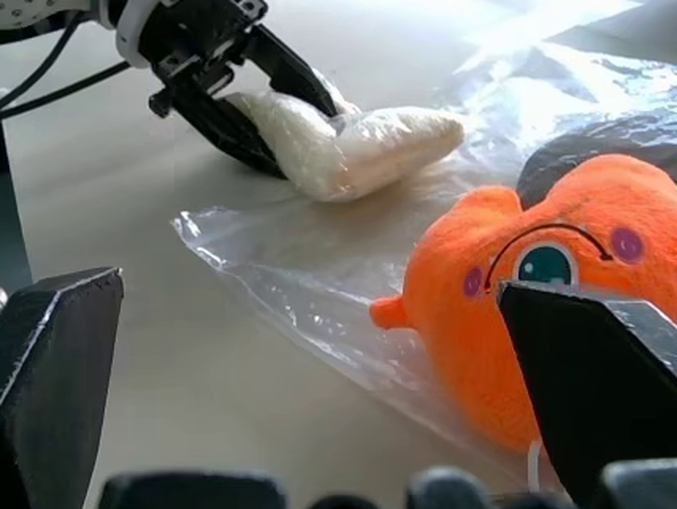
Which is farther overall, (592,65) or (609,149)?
(592,65)

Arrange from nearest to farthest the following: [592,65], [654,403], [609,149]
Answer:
1. [654,403]
2. [609,149]
3. [592,65]

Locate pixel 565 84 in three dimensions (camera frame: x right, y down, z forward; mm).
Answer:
(109, -83, 318)

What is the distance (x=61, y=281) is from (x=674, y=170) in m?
0.199

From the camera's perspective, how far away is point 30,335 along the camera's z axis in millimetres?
65

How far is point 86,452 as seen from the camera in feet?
0.255

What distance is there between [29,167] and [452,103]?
261 mm

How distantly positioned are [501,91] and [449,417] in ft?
0.649

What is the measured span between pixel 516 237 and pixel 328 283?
86 mm

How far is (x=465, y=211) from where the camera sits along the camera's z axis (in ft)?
0.658

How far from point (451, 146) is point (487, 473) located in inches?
5.95

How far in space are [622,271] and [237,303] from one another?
136 mm

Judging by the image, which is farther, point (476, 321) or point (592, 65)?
point (592, 65)

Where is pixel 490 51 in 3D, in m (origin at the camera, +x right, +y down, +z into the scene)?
(0.087, -0.118, 0.374)

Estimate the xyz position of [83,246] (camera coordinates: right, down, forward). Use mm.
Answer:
(-127, -4, 297)

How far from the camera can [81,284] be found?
80 millimetres

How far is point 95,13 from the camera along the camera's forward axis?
12.29 inches

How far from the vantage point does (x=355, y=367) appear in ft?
0.658

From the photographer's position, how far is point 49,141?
0.406 m

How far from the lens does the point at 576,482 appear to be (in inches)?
3.42

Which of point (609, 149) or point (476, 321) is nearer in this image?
point (476, 321)

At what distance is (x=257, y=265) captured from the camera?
10.03 inches

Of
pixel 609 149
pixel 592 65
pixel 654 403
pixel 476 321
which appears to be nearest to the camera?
pixel 654 403
